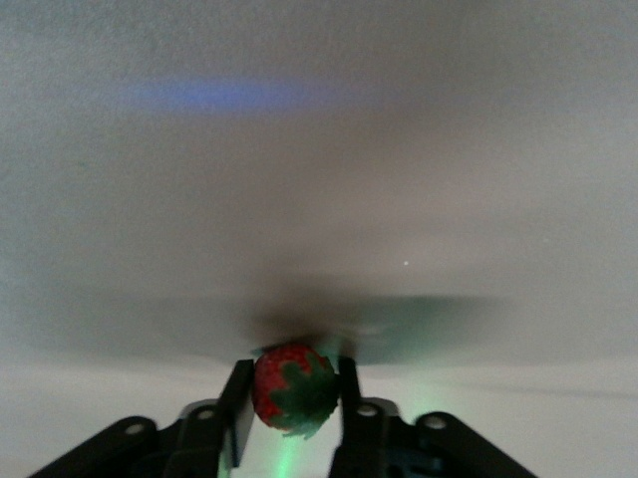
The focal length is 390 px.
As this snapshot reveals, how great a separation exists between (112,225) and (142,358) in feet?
0.303

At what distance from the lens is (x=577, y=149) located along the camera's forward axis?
0.260ft

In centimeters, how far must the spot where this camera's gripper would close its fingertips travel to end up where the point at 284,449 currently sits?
13.9

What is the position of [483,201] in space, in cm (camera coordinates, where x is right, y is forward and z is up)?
(3.9, 9.2, 0.9)

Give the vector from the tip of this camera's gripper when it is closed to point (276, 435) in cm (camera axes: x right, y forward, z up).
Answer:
(-1.8, 8.2, -6.5)

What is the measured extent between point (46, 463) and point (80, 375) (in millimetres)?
274

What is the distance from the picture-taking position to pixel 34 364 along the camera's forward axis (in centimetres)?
19.7

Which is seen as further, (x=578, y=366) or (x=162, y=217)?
(x=578, y=366)

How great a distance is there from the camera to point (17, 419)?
27.9 cm

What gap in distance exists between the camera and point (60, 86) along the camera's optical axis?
8.0cm

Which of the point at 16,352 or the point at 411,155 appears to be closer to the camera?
the point at 411,155

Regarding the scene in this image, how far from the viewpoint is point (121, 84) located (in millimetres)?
78

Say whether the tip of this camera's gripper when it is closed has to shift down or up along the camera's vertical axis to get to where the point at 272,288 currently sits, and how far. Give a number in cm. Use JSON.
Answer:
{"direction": "up", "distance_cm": 4.4}

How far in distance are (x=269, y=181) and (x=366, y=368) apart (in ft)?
0.339

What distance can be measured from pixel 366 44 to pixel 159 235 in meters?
0.078

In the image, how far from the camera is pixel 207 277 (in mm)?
125

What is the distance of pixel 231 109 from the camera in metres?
0.080

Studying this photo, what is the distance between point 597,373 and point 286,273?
12.9cm

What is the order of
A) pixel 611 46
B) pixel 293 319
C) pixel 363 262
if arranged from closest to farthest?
pixel 611 46 < pixel 363 262 < pixel 293 319

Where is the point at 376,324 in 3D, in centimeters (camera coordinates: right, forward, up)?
(1.9, 13.6, -3.0)

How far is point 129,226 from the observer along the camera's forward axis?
0.361 feet

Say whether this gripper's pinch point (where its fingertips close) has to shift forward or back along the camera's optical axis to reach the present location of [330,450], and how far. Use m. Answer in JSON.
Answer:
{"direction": "forward", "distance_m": 0.094}

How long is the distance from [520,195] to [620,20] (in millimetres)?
37

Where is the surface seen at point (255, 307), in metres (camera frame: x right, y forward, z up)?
(-0.023, 0.135, -0.023)

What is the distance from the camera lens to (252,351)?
6.32 inches

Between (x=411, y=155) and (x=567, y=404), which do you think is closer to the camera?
(x=411, y=155)

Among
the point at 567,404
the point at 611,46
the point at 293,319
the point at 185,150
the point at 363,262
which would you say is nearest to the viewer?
the point at 611,46
